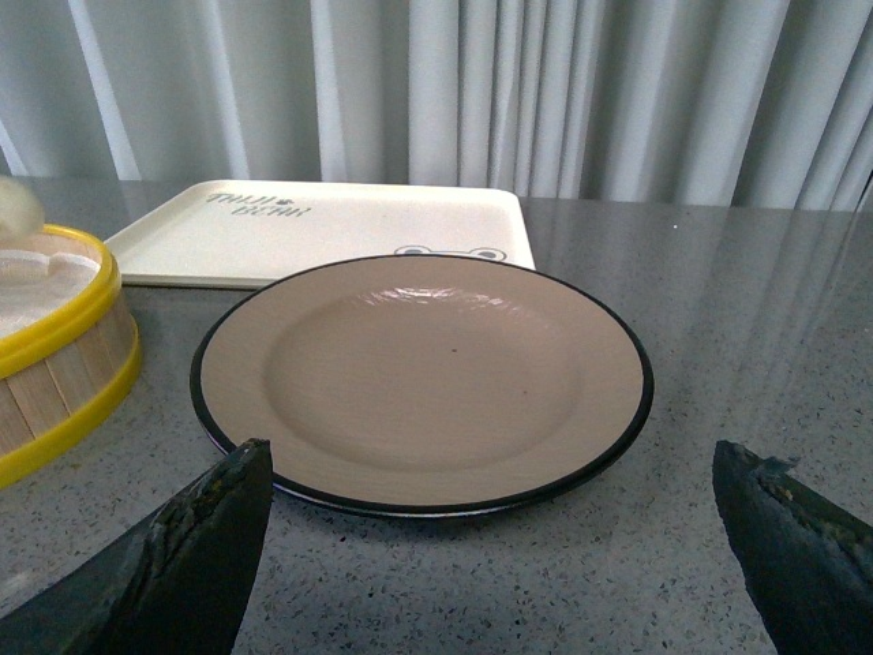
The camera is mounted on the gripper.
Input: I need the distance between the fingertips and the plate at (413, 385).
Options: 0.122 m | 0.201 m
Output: 0.201 m
